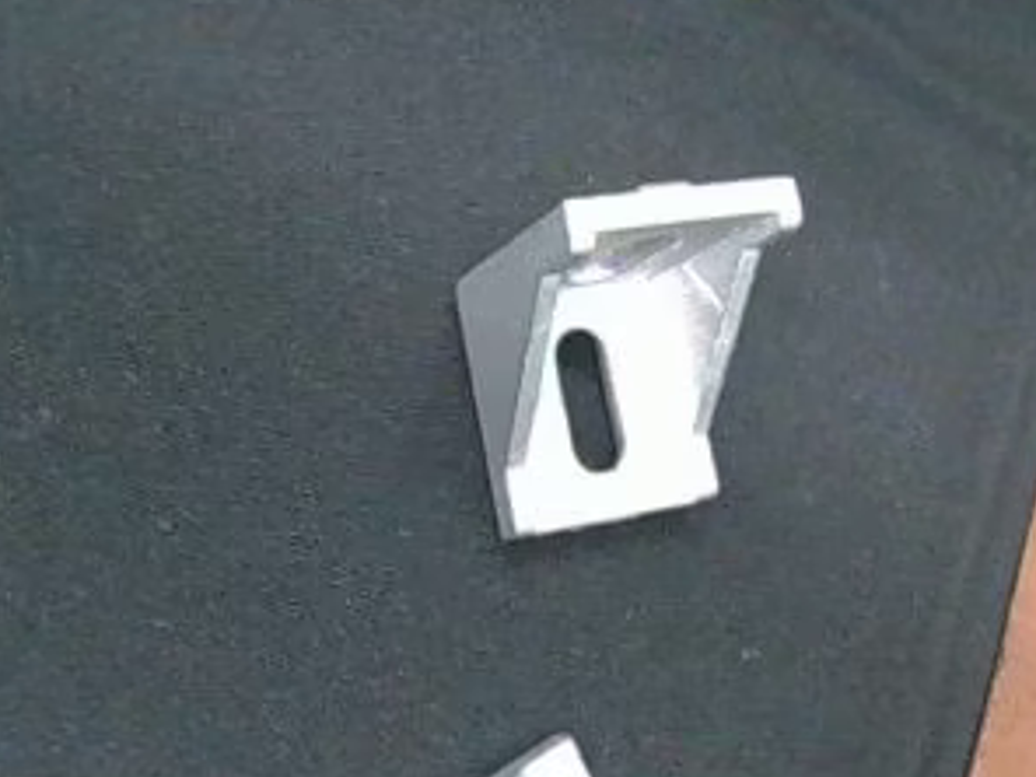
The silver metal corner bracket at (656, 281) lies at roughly 20.3 centimeters from the camera.
